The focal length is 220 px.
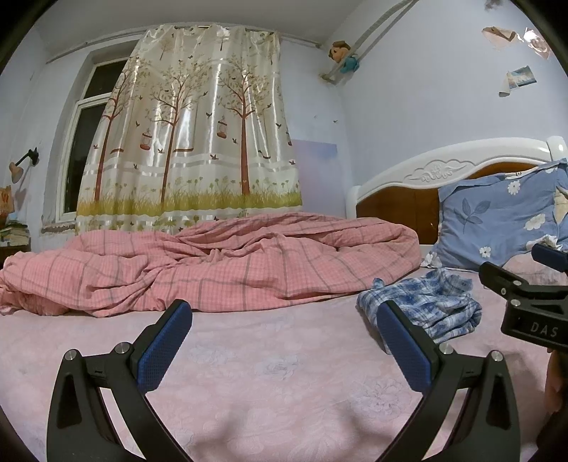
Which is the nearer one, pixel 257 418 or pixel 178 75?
pixel 257 418

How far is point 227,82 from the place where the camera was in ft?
3.66

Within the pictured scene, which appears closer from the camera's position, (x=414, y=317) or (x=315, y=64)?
(x=414, y=317)

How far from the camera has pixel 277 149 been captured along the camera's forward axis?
128.5 centimetres

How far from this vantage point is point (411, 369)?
67 mm

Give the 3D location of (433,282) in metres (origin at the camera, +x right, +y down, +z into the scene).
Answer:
(0.294, 0.088, 0.346)

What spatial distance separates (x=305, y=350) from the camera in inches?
12.58

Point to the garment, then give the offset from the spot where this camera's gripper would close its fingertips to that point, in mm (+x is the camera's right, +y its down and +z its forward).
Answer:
(430, 306), offset (225, 70, 136)

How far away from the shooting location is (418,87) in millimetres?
853

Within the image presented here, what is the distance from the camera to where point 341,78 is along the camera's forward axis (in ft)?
4.84

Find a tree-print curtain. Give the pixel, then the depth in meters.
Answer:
(192, 142), 1.066 meters

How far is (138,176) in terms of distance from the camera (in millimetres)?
1029

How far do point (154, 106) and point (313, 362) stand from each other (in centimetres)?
156.6

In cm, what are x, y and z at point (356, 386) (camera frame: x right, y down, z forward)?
(9.1, 18.5, 21.5)

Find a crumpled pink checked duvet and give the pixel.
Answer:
(213, 263)

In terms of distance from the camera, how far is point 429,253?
0.75 metres

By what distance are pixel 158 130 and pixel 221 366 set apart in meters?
1.37

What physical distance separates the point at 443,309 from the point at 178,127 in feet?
4.70

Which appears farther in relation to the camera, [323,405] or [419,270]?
[419,270]

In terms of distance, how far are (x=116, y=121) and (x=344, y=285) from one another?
4.752 ft
